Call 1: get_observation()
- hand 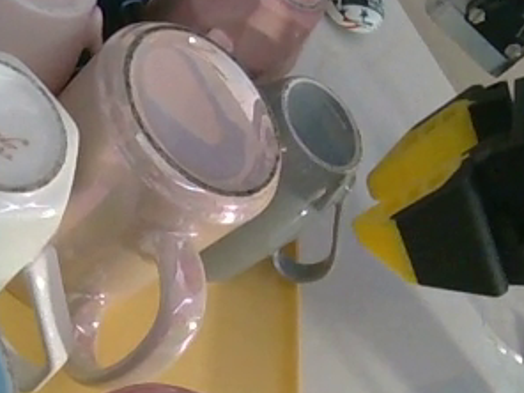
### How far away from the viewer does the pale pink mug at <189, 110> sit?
about 257 mm

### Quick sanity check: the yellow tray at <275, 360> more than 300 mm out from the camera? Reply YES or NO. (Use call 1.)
YES

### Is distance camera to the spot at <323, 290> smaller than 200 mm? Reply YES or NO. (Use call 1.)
NO

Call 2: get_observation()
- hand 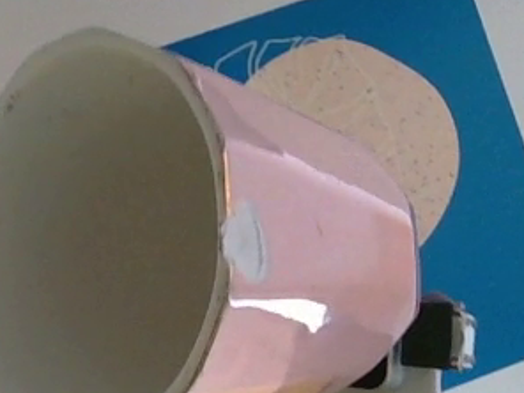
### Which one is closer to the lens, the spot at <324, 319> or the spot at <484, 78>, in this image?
the spot at <324, 319>

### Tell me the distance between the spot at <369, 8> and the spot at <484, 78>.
about 137 mm

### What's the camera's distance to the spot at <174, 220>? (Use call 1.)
about 243 mm

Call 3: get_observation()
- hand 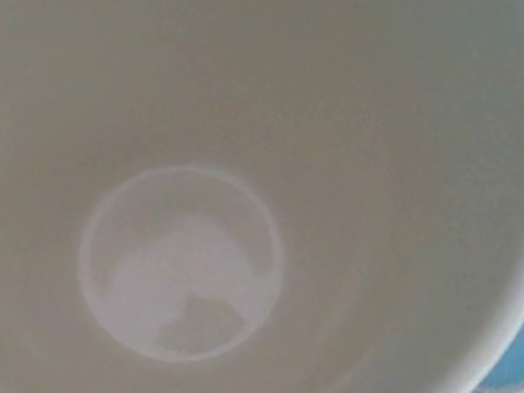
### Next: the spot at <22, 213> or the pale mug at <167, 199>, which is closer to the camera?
the spot at <22, 213>

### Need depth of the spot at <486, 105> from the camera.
about 81 mm

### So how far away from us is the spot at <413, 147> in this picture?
about 95 mm

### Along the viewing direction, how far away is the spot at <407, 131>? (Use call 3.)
about 96 mm

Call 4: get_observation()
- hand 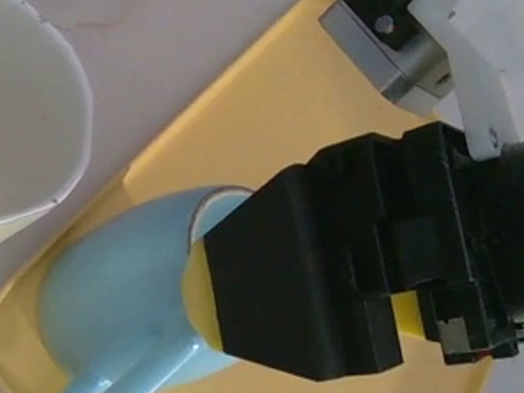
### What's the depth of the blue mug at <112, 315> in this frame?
about 270 mm

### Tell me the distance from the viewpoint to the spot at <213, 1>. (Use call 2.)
about 716 mm

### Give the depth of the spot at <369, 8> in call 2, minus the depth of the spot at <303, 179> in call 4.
550 mm

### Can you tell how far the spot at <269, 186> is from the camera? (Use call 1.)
about 268 mm

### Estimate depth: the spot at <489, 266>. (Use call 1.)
about 308 mm

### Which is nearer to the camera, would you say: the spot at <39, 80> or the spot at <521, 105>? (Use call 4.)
the spot at <39, 80>

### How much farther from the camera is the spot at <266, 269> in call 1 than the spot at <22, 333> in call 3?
318 mm

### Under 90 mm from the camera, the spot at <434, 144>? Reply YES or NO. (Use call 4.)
NO

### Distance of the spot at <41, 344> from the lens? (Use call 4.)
about 303 mm

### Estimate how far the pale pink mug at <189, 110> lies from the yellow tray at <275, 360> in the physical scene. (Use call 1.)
about 185 mm

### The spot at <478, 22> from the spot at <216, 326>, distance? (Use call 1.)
about 192 mm

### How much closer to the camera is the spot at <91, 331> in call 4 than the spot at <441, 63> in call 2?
475 mm

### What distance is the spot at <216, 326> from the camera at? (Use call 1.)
about 374 mm

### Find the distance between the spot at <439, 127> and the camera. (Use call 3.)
about 89 mm

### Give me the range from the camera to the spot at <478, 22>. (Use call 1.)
about 287 mm

